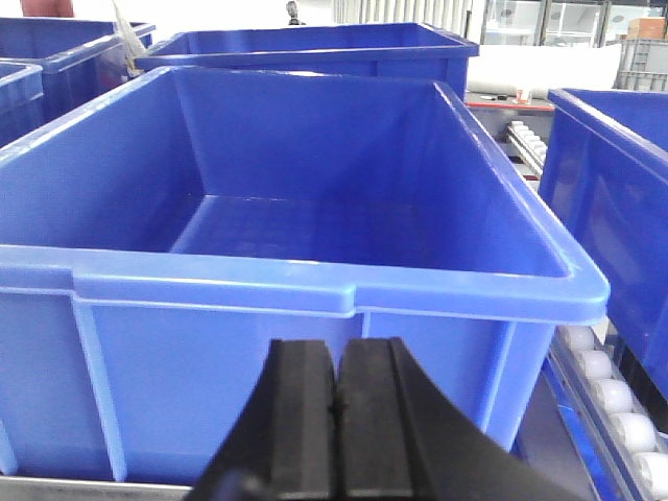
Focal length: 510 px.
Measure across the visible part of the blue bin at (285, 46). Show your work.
Real span: about 46.8 cm
Endpoints: (172, 36), (467, 63)
Span in the image = sqrt((467 - 172)^2 + (63 - 36)^2) = 296 px
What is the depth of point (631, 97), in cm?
65.5
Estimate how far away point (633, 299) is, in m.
0.46
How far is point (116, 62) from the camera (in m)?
0.80
